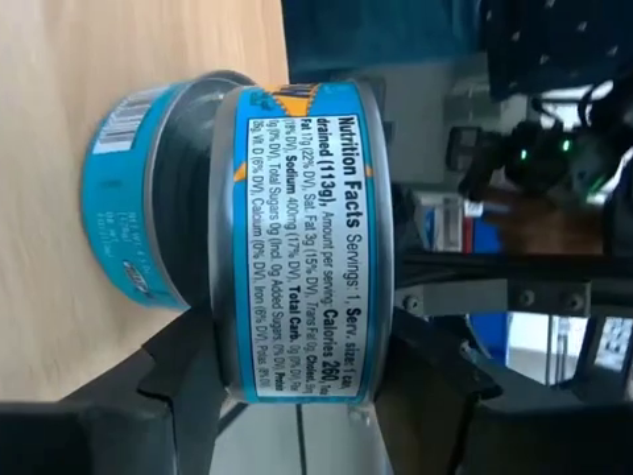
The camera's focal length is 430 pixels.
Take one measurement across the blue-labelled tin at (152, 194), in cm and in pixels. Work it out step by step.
True size ~ 7.2 cm
Opposite edges: (132, 298), (175, 83)
Apparent size = sqrt((175 - 132)**2 + (298 - 83)**2) = 219 px
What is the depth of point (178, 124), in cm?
12.7
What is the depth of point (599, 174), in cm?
22.4
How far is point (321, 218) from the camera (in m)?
0.077
